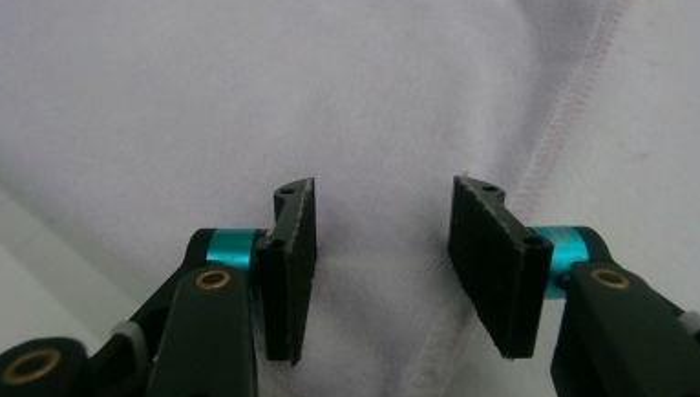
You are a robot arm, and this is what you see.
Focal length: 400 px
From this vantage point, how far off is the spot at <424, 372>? 10.0 centimeters
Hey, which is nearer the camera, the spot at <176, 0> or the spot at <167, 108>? the spot at <167, 108>
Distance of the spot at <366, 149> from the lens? 13.6 centimeters
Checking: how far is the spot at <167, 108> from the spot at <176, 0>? 7.0 centimeters
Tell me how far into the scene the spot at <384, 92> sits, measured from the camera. 14.9 centimeters
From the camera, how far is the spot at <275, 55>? 16.2 centimeters
